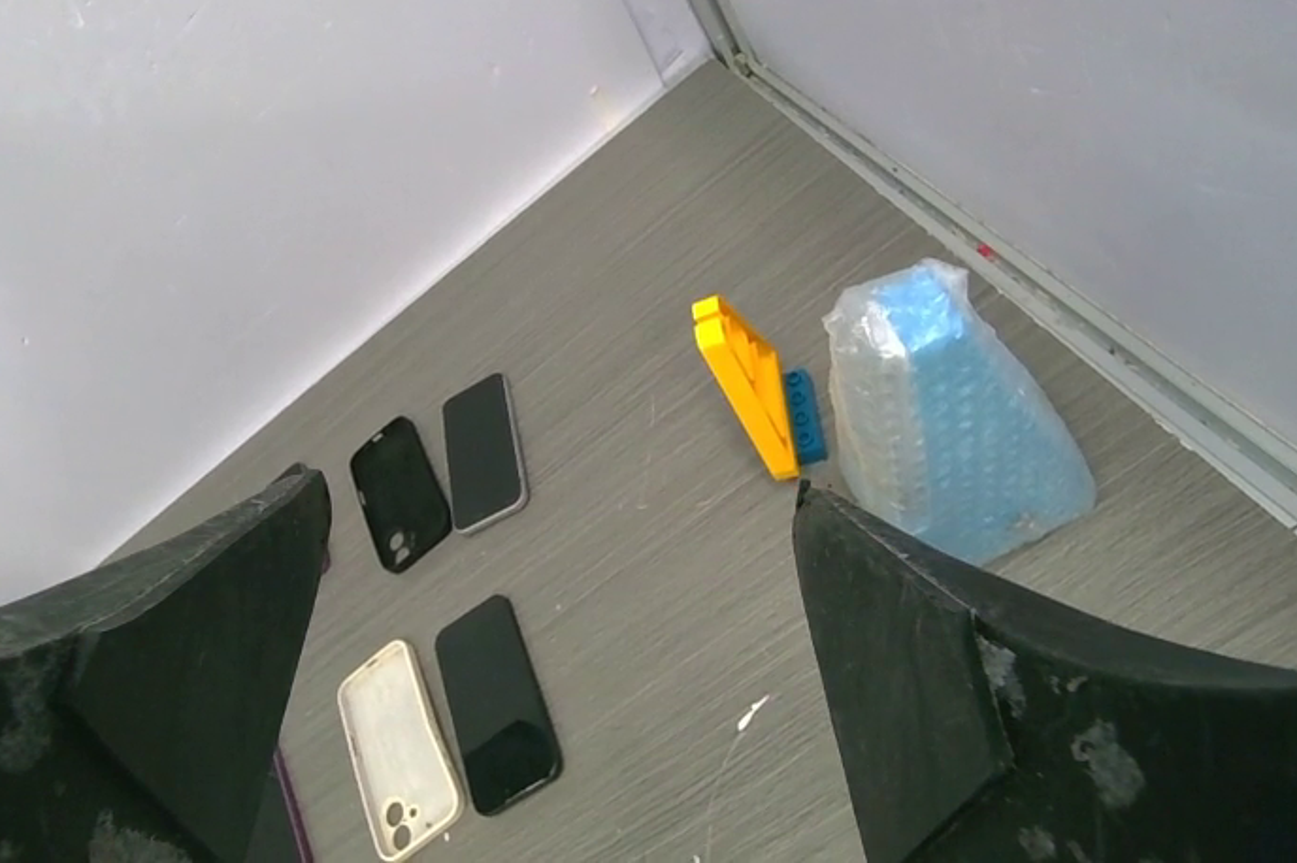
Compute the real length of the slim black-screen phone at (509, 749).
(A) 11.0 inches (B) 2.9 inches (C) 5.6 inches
C
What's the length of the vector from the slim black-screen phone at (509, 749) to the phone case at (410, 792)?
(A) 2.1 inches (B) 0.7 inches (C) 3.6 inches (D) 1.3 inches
C
